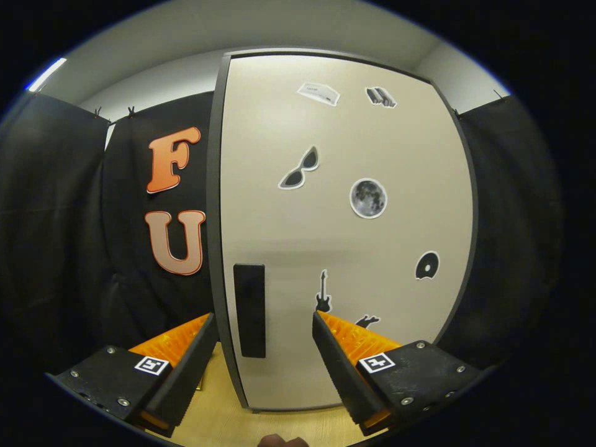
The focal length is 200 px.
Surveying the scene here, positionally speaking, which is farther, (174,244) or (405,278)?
(174,244)

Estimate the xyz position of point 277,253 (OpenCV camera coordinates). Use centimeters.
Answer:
(-2.0, 3.5, 20.6)

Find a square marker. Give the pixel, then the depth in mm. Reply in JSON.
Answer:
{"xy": [152, 365], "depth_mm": 48}

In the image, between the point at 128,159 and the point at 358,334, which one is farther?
the point at 128,159

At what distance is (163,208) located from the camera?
2.247 feet

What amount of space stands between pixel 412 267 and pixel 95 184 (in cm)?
117.8

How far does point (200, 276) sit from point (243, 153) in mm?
661

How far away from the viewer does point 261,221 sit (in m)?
0.204

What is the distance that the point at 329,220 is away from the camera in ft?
0.682

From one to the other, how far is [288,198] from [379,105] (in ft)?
0.625

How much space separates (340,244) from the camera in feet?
0.688

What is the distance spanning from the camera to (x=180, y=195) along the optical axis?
0.689m

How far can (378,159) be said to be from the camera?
0.209m

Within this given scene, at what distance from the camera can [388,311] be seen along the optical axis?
0.218 meters

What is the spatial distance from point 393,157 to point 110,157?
1168 millimetres

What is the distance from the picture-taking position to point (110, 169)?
639 millimetres

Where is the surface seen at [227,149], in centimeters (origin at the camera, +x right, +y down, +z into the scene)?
(-7.4, -9.4, 19.9)

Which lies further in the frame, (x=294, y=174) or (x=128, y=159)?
(x=128, y=159)
